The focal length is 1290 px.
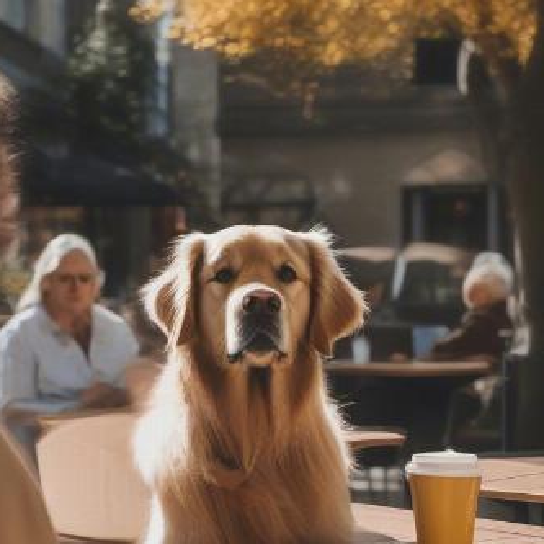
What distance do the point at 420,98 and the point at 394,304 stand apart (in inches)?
149

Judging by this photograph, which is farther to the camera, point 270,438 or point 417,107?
point 417,107

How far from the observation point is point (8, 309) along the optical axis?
10294 mm

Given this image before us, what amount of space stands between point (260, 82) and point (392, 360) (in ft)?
21.2

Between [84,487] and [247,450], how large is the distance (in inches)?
34.1

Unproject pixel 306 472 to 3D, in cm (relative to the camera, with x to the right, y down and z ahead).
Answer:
(6, 36, 231)

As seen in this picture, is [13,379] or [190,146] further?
[190,146]

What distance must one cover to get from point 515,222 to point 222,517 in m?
6.98

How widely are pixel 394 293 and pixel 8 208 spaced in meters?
11.4

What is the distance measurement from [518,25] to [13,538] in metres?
8.92

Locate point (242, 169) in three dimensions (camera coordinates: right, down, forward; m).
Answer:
(-0.36, -1.24, 15.61)

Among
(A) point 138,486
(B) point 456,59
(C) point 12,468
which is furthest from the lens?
(B) point 456,59

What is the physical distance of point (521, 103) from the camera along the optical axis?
8.66 meters

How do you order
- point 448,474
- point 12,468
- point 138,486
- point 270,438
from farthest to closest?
point 138,486 → point 270,438 → point 448,474 → point 12,468

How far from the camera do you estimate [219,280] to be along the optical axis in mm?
2707

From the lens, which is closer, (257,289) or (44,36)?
(257,289)

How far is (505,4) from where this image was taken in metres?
9.53

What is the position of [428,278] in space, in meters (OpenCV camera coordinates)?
(1.52, 0.06, 12.59)

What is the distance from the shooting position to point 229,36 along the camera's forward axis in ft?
33.8

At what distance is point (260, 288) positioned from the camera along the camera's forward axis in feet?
8.47

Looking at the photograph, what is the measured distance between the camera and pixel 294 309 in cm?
267

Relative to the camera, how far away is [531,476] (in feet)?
10.2

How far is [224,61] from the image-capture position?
14590 mm
